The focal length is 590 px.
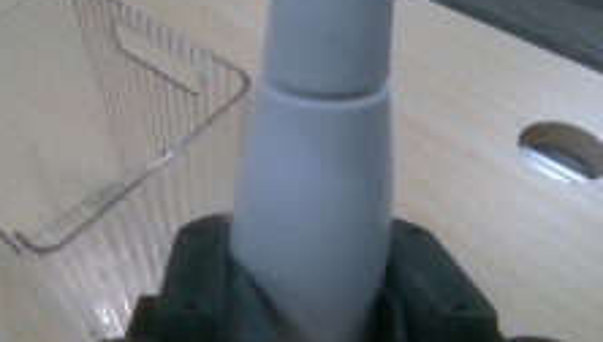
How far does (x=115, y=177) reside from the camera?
0.308 metres

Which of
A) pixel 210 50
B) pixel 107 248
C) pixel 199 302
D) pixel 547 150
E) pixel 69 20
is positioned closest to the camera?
pixel 199 302

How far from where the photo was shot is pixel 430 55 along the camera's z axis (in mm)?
417

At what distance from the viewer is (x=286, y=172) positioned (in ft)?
0.259

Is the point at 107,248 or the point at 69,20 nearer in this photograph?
the point at 107,248

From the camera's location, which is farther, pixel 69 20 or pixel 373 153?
pixel 69 20

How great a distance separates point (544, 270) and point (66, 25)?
0.822 feet

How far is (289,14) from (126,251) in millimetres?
136

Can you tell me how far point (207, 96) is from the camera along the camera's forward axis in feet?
0.730

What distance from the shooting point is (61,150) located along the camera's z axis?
10.99 inches

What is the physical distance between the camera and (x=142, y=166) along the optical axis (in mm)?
286

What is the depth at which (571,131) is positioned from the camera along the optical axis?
0.377 metres

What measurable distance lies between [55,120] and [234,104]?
12.0 centimetres

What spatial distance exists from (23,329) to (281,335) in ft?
0.714

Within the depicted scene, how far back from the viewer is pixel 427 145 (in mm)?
356

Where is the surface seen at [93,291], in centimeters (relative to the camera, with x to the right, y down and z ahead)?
(-6.9, 4.0, 18.7)

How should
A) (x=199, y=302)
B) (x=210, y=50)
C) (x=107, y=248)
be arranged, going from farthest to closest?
(x=210, y=50) > (x=107, y=248) > (x=199, y=302)

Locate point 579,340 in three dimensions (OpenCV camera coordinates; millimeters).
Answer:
(124, 77, 272)

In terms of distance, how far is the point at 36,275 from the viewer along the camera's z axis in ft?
0.612

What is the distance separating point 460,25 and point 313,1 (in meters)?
0.397

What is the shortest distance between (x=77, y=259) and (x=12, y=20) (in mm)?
117

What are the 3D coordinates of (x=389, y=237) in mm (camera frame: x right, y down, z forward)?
(13, 10, 89)

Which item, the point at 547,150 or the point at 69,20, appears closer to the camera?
the point at 69,20
